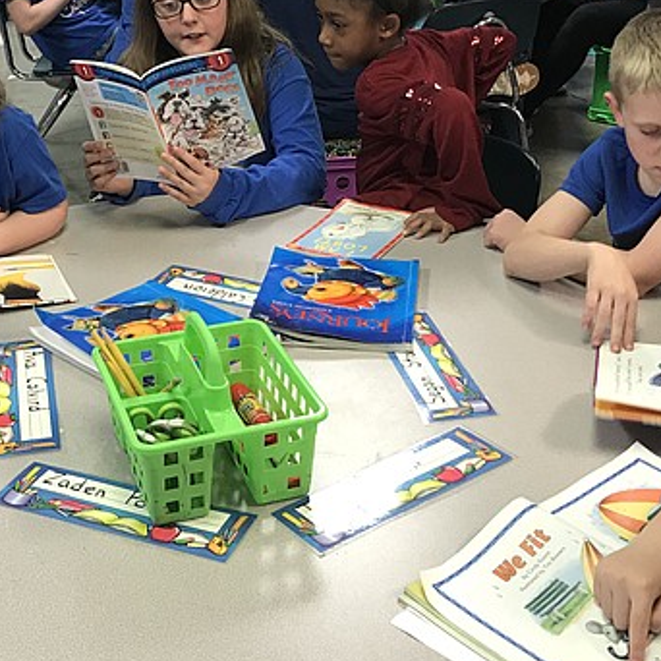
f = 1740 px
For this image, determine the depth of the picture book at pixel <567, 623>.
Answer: 1.57 meters
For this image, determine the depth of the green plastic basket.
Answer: 1.72 meters
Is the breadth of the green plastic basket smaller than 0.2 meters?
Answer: no
